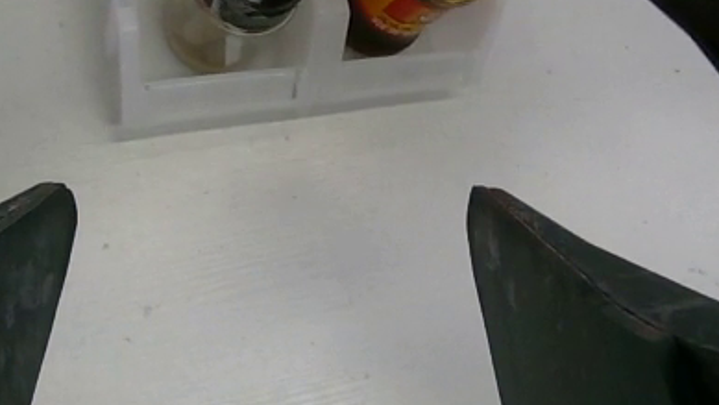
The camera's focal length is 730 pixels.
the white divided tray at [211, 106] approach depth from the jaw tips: 0.20 m
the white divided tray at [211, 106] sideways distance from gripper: 0.04 m left
